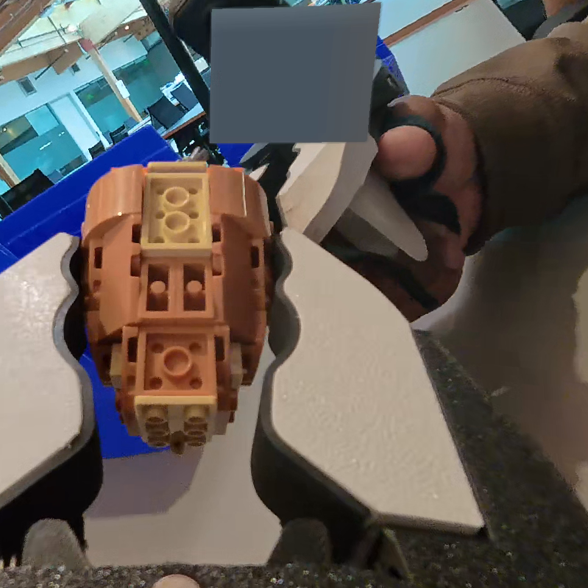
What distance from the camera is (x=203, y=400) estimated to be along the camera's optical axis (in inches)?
3.91

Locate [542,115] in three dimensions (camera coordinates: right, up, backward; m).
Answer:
(0.124, 0.095, -0.293)

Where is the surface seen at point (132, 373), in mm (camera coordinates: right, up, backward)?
(-36, -17, -103)

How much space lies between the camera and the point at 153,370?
0.103 meters

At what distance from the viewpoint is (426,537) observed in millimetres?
67

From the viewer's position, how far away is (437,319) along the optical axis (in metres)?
0.321

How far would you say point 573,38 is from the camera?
32.5 cm

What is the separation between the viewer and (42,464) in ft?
0.205

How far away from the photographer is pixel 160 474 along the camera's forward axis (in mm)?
311

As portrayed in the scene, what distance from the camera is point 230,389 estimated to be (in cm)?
11.1

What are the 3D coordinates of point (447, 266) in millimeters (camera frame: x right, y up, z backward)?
(66, 13, -251)

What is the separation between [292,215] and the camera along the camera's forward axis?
154 millimetres
